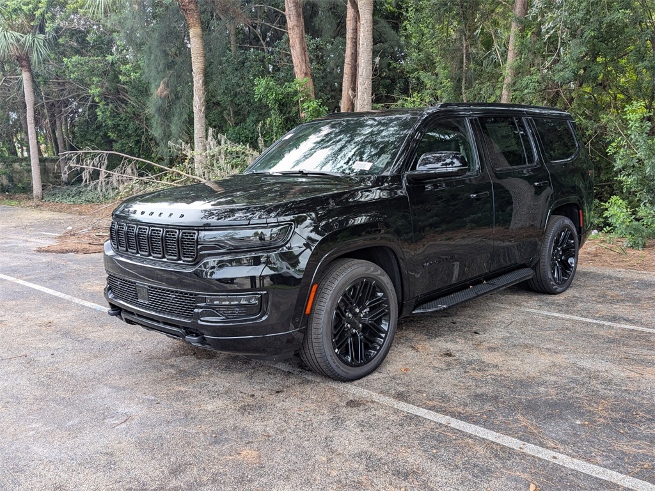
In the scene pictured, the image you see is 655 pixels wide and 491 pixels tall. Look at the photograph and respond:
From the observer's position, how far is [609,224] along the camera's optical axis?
10.6 metres

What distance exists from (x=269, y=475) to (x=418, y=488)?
0.77m

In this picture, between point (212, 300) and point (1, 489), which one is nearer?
point (1, 489)

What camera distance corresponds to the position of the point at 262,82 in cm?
1561

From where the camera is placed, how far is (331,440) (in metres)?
3.14

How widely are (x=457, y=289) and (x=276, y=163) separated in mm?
2041

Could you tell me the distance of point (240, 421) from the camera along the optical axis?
3.38 metres

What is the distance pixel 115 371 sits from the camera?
4.23 m

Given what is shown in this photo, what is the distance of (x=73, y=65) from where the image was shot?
21.8 metres

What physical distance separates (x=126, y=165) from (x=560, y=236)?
1189 centimetres

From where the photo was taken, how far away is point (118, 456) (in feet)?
9.86

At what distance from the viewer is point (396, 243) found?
13.2 feet

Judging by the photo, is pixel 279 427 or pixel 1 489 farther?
pixel 279 427

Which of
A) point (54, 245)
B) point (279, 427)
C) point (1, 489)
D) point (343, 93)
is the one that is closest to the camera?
point (1, 489)

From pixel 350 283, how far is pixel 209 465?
1.48 meters

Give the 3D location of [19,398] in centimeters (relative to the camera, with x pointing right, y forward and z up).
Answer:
(-218, 378, -109)

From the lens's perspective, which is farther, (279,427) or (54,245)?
(54,245)

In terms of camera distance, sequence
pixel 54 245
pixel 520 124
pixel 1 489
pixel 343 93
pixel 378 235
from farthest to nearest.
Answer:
1. pixel 343 93
2. pixel 54 245
3. pixel 520 124
4. pixel 378 235
5. pixel 1 489

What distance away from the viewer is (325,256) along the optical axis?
11.7 ft

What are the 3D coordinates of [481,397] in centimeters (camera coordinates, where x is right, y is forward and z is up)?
(105, 364, -104)

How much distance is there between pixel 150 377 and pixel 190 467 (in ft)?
4.48

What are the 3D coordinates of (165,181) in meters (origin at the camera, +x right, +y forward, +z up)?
(-3.53, 11.61, 1.40)

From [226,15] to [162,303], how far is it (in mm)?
17450
